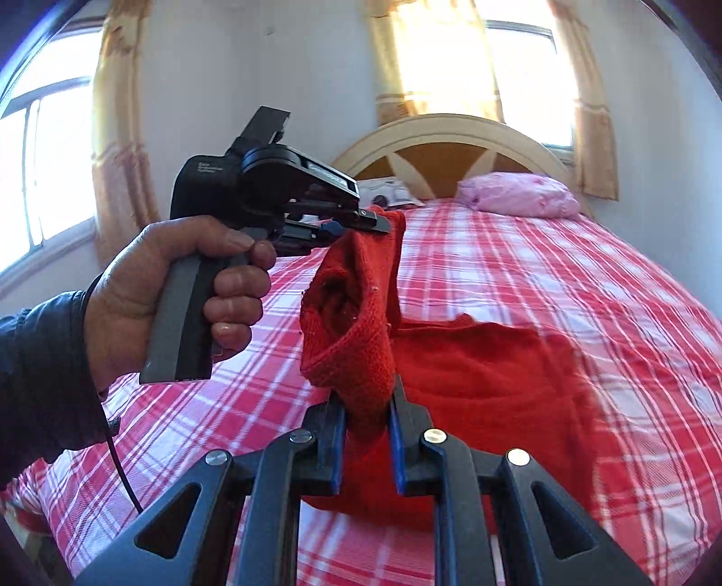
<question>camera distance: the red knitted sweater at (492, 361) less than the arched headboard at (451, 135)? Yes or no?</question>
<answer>yes</answer>
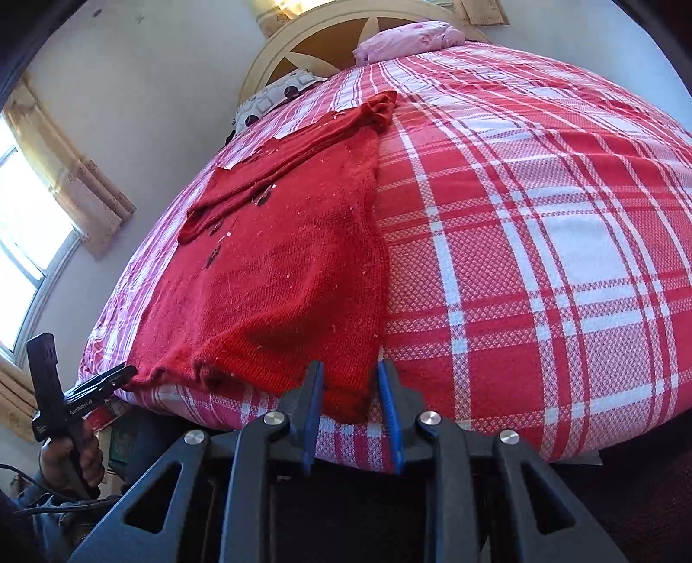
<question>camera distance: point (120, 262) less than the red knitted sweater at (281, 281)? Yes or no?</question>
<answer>no</answer>
